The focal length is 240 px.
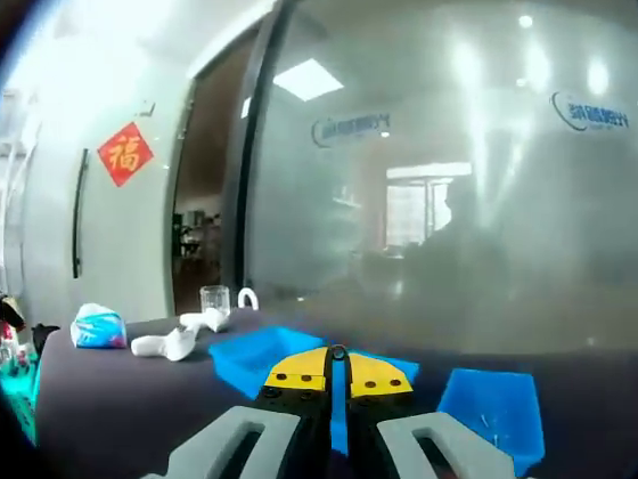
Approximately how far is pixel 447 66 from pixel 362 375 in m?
0.63

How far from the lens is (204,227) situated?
4.021 feet

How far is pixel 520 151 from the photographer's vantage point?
12.84 inches

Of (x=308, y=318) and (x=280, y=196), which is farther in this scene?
(x=280, y=196)

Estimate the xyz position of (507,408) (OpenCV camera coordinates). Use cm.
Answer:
(23.2, 22.1, 17.7)

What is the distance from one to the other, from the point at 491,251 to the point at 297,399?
0.46m

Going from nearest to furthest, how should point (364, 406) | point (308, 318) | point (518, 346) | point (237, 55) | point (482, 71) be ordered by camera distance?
1. point (364, 406)
2. point (518, 346)
3. point (482, 71)
4. point (308, 318)
5. point (237, 55)

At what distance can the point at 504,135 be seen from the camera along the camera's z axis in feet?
1.13

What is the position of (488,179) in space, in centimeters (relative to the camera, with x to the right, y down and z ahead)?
(32.6, -11.8, 37.6)

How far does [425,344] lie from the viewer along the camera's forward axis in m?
0.46

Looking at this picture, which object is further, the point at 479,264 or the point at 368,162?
the point at 368,162

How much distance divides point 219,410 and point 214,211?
3.446 feet

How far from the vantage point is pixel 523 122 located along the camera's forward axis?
1.023ft

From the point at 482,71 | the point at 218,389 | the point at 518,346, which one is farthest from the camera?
the point at 482,71

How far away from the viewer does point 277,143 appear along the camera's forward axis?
30.17 inches

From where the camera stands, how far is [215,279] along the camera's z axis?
118.4 centimetres

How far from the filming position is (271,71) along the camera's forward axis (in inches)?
32.79

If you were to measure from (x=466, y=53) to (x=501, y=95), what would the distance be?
148 millimetres

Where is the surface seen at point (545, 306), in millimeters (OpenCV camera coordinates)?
(426, 132, 295)

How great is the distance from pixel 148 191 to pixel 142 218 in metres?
0.18

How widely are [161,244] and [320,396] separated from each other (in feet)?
5.66

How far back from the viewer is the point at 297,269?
696 mm

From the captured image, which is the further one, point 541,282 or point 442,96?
point 442,96
